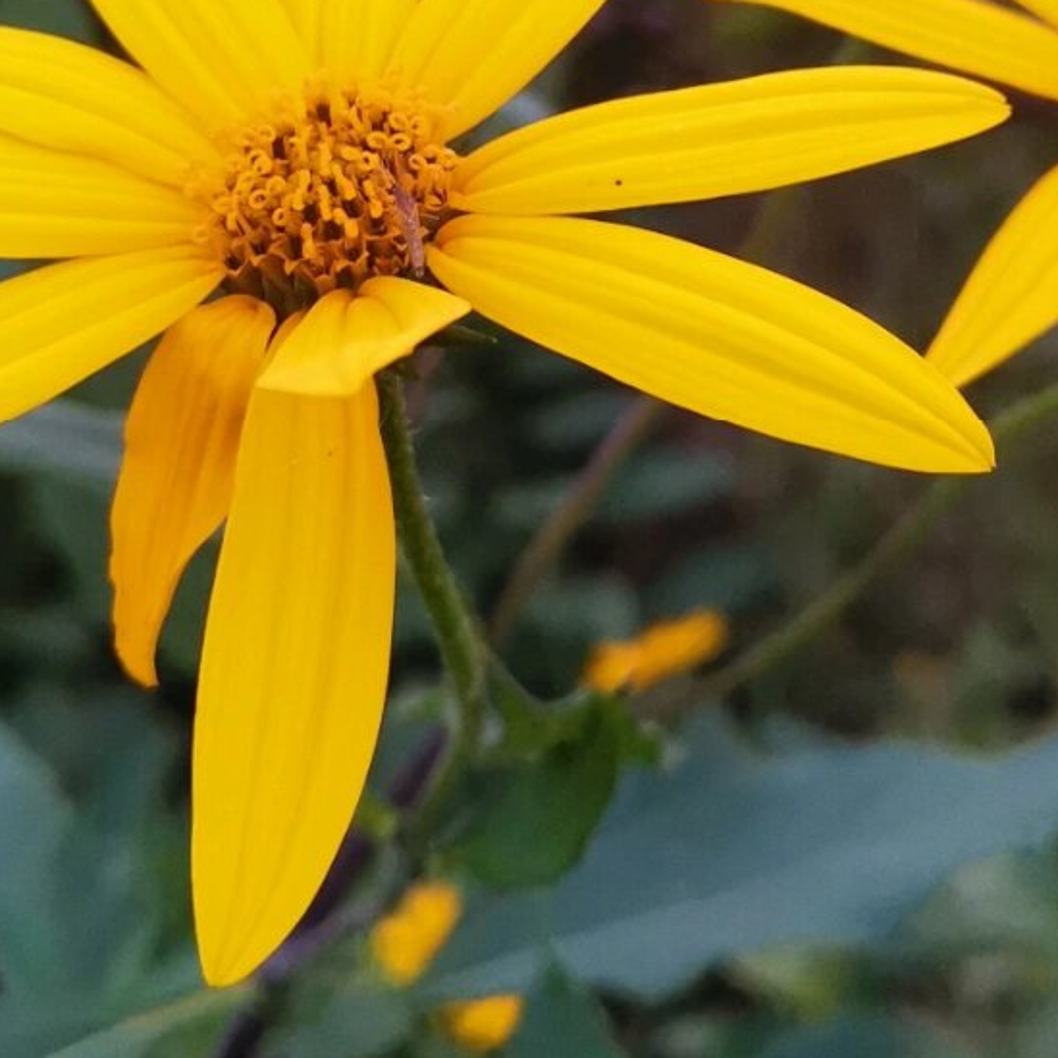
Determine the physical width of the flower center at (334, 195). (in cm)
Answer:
1.3 centimeters
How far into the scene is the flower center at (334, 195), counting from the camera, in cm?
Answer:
13.9 centimeters
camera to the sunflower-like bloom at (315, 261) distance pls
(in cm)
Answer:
13.7 centimeters
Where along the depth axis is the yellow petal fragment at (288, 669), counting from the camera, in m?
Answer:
0.125 meters
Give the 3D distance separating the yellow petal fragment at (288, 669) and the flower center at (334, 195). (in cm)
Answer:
2.7 centimeters
